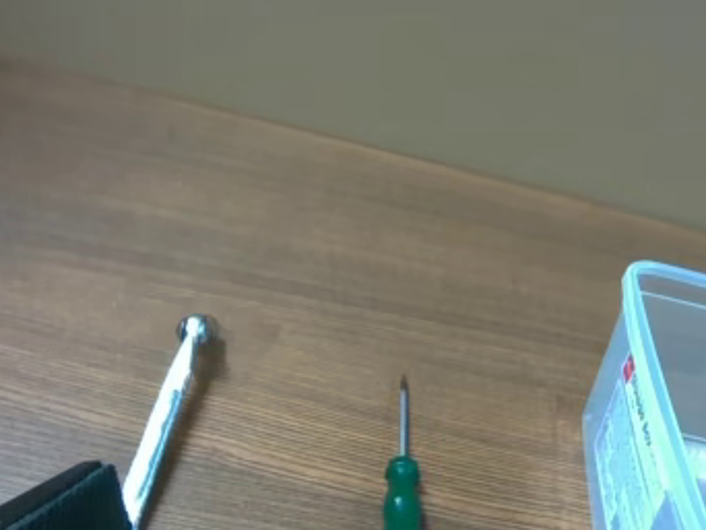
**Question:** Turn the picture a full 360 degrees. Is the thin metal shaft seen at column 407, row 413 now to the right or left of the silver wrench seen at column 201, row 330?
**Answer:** right

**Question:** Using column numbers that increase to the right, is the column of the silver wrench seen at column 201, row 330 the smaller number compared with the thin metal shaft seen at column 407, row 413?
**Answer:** yes

